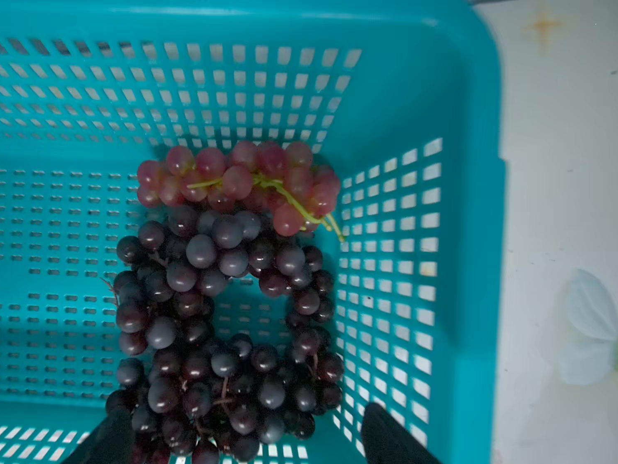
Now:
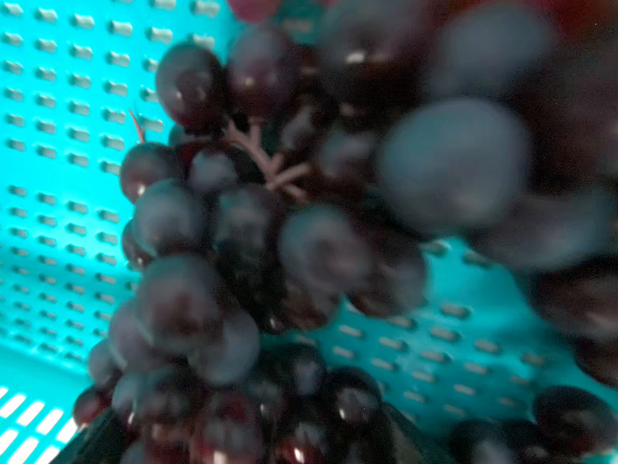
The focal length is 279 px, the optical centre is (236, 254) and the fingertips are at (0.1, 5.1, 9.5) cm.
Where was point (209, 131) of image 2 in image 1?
[142, 260]
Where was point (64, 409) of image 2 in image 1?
[63, 429]
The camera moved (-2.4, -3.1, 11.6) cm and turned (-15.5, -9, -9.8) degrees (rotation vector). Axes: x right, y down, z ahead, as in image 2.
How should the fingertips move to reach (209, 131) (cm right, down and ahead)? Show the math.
Match in image 1: (142, 260)
Lens distortion: small, but non-square pixels can throw off triangulation
Depth ≈ 7.9 cm
Right of the camera ≈ -0.8 cm
Down from the camera ≈ -3.3 cm
From the fingertips = (right, down, depth) - fingertips = (-0.8, -3.3, 7.9) - (0.1, 5.1, 9.5) = (-0.9, -8.4, -1.6) cm
Between the fingers? no
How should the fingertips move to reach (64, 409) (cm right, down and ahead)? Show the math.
Match in image 1: (63, 429)
Lens distortion: small, but non-square pixels can throw off triangulation
Depth ≈ 13.2 cm
Right of the camera ≈ -8.2 cm
Down from the camera ≈ 6.9 cm
From the fingertips = (right, down, depth) - fingertips = (-8.2, 6.9, 13.2) - (0.1, 5.1, 9.5) = (-8.3, 1.8, 3.7) cm
Between the fingers? no
